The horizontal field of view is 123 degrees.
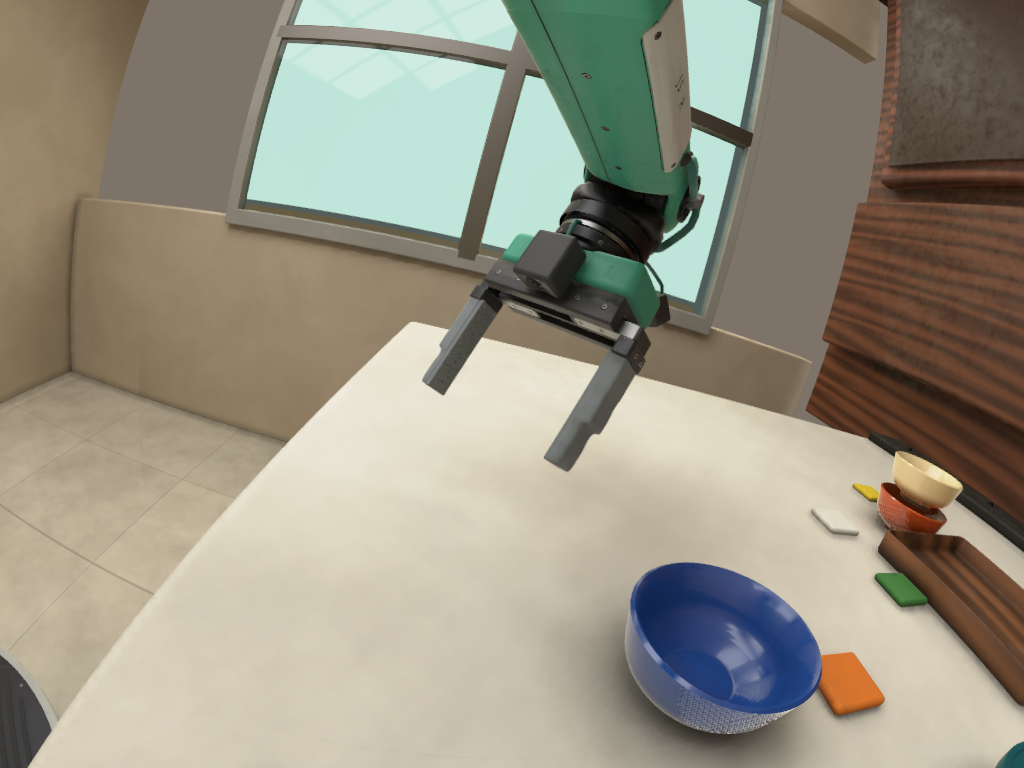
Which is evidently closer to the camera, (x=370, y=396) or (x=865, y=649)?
(x=865, y=649)

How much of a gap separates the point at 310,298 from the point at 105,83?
1573mm

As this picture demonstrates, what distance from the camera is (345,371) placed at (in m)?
1.685

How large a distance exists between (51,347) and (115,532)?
50.40 inches

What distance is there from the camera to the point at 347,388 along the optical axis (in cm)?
48.5

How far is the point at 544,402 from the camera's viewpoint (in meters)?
0.610

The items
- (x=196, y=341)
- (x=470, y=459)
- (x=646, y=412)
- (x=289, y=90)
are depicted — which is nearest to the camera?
(x=470, y=459)

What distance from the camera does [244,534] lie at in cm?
23.5

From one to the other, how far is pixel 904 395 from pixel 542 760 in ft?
4.848

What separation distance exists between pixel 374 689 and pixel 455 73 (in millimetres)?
1757

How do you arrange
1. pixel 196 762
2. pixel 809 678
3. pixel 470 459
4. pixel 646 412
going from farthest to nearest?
pixel 646 412 → pixel 470 459 → pixel 809 678 → pixel 196 762

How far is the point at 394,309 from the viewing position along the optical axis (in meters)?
1.623

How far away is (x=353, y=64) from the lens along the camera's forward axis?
54.76 inches

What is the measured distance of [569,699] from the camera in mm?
189

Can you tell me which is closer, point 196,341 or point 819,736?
point 819,736

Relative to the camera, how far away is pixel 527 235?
334 mm

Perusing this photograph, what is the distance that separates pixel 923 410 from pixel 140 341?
285.8 centimetres

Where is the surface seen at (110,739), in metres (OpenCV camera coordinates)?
(-0.148, 0.131, 0.094)

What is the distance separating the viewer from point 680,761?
0.519ft

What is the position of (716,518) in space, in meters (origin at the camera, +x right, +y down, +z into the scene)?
(0.191, 0.126, 0.405)

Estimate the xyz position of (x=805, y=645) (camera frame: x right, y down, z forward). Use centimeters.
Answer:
(15.4, 13.7, 19.0)

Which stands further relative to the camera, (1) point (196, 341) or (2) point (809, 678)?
(1) point (196, 341)

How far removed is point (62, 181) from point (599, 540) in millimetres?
2447
